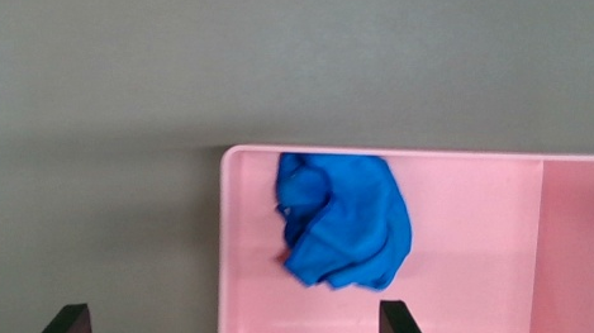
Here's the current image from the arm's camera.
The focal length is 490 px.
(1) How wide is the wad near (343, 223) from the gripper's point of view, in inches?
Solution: About 4.7 inches across.
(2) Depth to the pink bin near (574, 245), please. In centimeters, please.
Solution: The camera is 44.3 centimeters from the pink bin near (574, 245).
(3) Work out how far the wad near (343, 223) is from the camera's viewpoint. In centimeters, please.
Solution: 44.5 centimeters from the camera.
